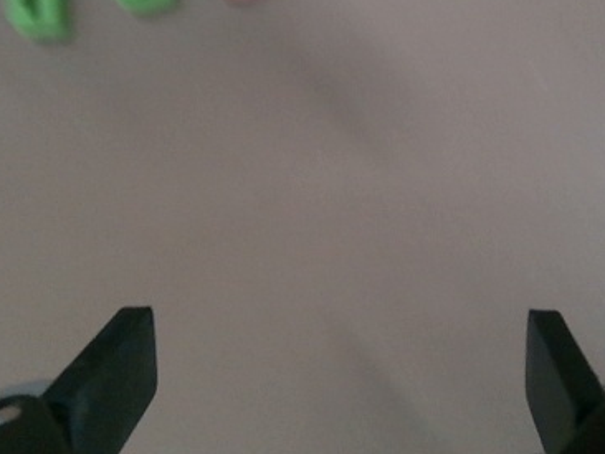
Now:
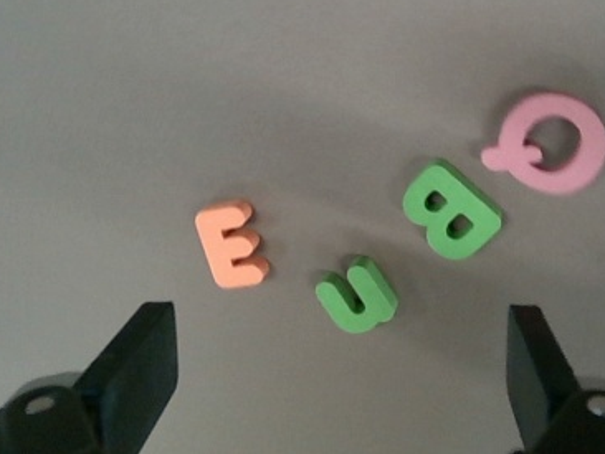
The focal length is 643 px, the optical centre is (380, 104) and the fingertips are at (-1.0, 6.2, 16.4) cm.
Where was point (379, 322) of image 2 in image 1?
[45, 36]
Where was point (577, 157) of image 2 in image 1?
out of view
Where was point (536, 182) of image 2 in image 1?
out of view
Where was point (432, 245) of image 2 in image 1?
out of view
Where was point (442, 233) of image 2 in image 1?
out of view
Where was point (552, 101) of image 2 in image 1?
out of view
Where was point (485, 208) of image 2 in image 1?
out of view
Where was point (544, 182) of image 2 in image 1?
out of view
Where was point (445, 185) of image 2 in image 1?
out of view
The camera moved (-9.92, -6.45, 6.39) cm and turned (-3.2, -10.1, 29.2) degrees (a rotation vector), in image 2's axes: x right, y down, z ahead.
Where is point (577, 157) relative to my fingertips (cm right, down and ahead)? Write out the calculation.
In image 1: out of view, so can't triangulate
Depth by eye: about 20.1 cm
Right of the camera = (x - centre x) * depth / focal length = (577 - 380) * 20.1 / 643 = 6.2 cm
Down from the camera = (y - centre y) * depth / focal length = (157 - 104) * 20.1 / 643 = 1.7 cm
From the fingertips = (right, down, depth) - fingertips = (6.2, 1.7, 20.1) - (-1.0, 6.2, 16.4) = (7.2, -4.5, 3.7) cm
If I closed now, would that point be between the fingertips? no
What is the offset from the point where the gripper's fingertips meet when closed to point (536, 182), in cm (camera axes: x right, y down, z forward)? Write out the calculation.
In image 1: out of view, so can't triangulate
Depth by eye: about 20.5 cm
Right of the camera = (x - centre x) * depth / focal length = (536 - 380) * 20.5 / 643 = 5.0 cm
Down from the camera = (y - centre y) * depth / focal length = (182 - 104) * 20.5 / 643 = 2.5 cm
From the fingertips = (right, down, depth) - fingertips = (5.0, 2.5, 20.5) - (-1.0, 6.2, 16.4) = (6.0, -3.7, 4.1) cm
If I closed now, would that point be between the fingertips? no
